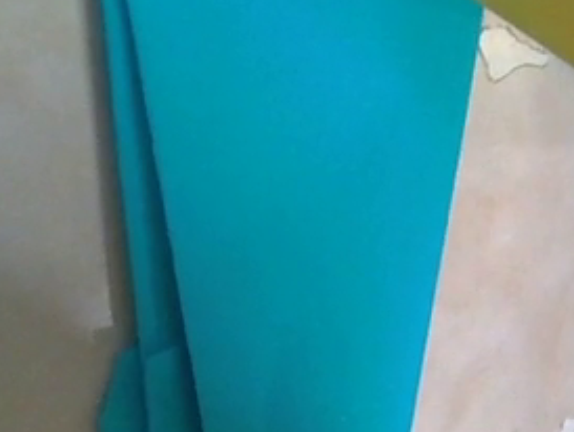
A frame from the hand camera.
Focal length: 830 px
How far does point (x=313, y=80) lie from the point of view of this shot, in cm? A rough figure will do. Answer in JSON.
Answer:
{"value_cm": 9}
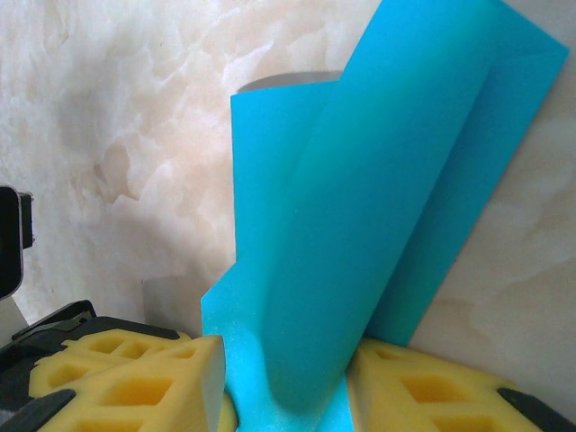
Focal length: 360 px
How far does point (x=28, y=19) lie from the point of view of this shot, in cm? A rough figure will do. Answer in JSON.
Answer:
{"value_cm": 21}
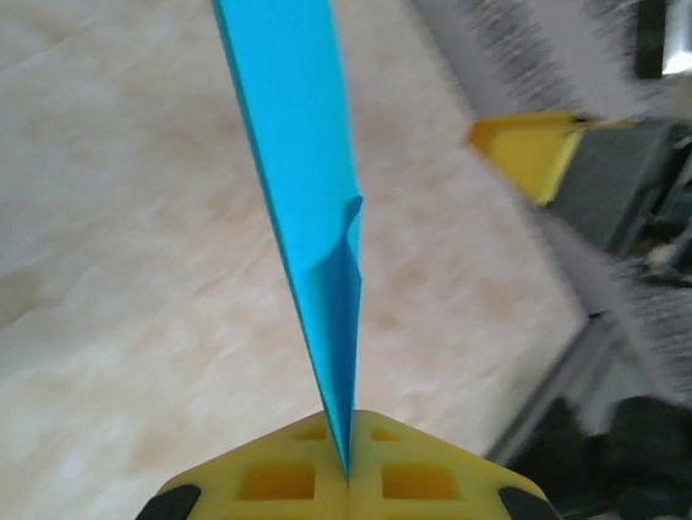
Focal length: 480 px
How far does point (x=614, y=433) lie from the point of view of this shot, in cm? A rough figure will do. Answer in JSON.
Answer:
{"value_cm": 40}
